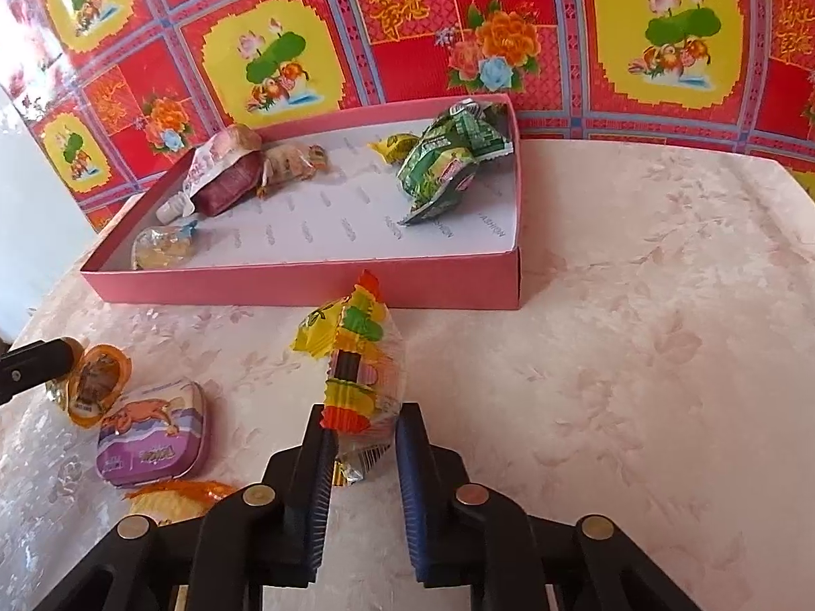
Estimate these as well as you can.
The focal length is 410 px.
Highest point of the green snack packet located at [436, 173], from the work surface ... 4.2 cm
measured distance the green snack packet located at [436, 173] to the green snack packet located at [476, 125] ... 5.6 cm
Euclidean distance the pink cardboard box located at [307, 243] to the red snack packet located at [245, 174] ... 8.9 cm
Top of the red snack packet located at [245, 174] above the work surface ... 3.1 cm
